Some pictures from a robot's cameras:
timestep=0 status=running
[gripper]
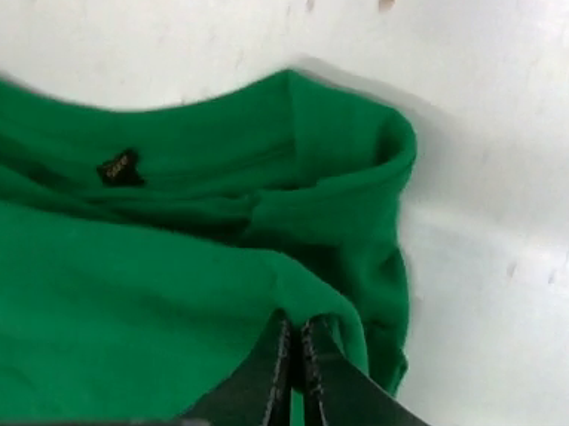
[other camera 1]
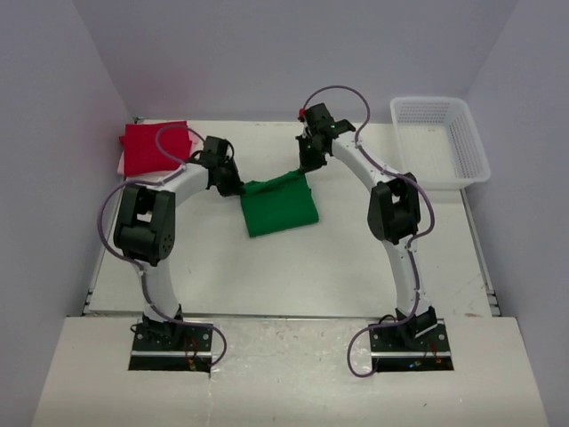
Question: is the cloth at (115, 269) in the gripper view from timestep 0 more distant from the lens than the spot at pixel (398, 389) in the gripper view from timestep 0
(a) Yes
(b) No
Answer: (b)

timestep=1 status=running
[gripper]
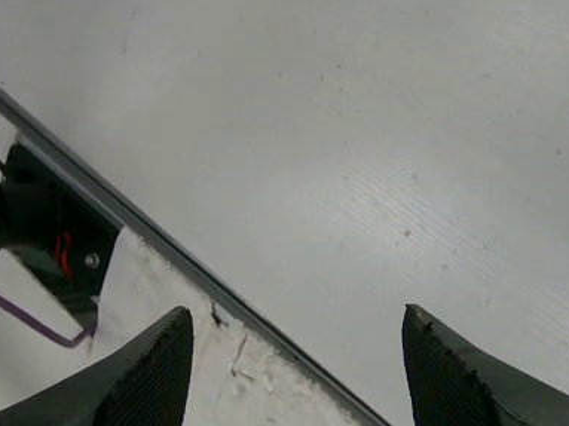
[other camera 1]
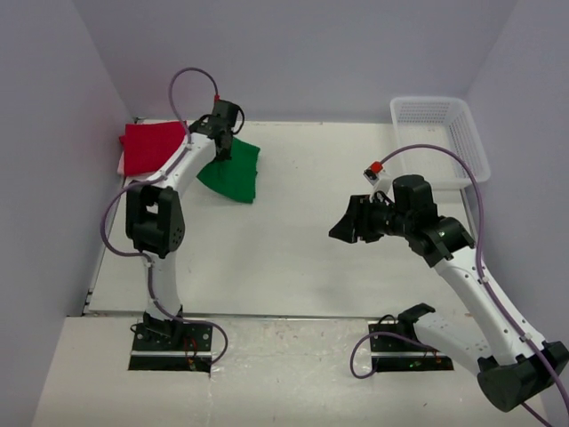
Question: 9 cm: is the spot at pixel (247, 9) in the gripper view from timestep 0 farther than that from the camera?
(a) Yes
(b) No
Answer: (a)

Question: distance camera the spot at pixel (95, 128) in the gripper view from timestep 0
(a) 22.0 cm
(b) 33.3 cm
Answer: (a)

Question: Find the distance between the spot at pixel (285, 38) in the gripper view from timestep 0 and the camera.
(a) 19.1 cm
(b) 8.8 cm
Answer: (a)

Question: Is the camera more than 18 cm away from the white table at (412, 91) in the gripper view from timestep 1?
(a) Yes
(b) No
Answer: (a)

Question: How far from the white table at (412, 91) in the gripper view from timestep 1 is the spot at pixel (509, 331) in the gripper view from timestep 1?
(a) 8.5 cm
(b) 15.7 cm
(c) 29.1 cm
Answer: (b)

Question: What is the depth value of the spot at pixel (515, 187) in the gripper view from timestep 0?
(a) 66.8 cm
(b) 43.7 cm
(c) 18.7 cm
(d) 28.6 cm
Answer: (c)

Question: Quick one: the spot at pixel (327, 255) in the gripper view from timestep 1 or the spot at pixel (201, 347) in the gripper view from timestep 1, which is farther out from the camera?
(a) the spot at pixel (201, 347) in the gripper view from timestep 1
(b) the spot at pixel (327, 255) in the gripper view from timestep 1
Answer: (a)

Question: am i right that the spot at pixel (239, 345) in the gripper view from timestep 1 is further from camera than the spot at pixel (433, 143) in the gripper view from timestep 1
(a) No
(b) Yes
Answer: (b)

